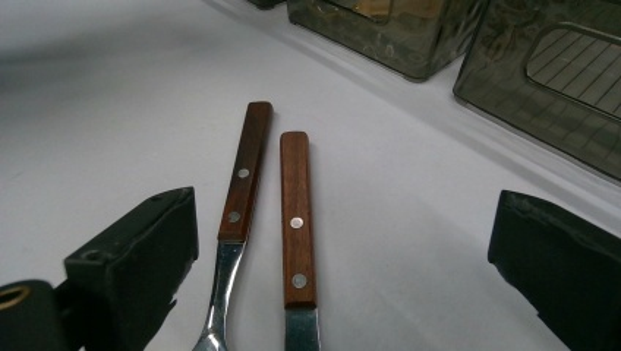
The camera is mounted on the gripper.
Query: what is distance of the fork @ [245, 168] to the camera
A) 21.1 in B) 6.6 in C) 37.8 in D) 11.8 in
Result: B
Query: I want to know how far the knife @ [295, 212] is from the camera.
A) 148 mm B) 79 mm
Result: A
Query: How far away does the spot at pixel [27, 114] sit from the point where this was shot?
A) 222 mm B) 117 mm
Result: A
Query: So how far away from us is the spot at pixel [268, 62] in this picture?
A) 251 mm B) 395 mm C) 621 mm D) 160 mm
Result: A
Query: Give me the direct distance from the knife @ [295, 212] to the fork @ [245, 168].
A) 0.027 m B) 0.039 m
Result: B
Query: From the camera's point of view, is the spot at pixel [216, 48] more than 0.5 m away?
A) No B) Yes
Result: A
